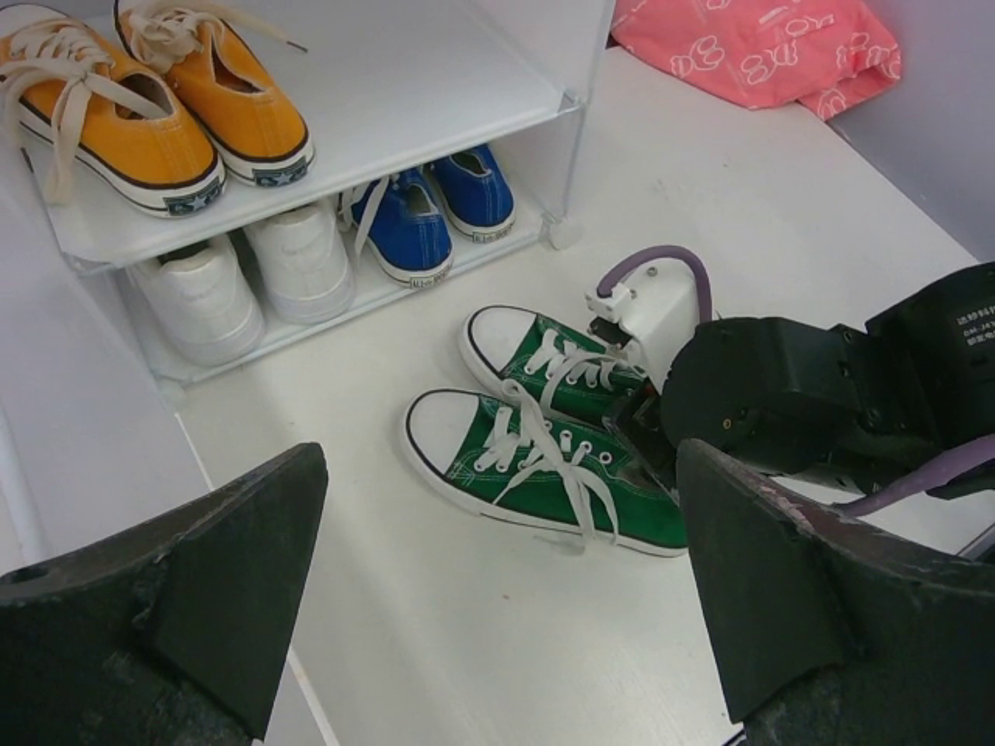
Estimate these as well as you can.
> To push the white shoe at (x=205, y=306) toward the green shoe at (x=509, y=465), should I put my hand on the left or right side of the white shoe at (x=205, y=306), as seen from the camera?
Left
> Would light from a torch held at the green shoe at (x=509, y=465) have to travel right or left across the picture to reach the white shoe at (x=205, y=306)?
Left
